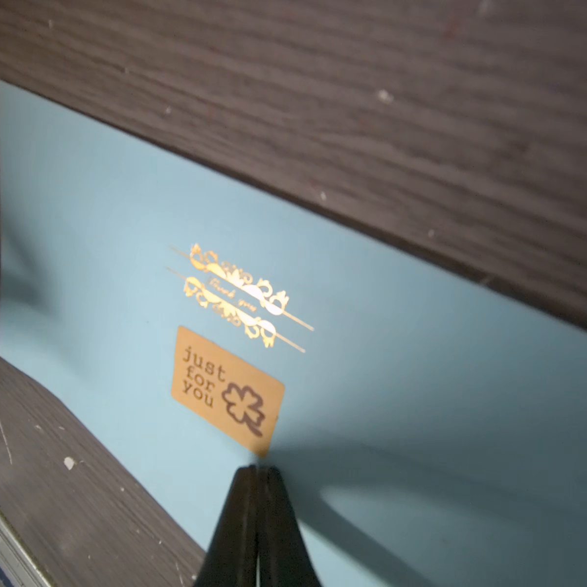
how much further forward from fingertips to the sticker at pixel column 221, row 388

8mm

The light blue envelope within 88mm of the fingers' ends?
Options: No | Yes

Yes

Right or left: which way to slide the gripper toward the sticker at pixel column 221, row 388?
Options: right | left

left

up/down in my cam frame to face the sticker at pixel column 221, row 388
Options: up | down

up

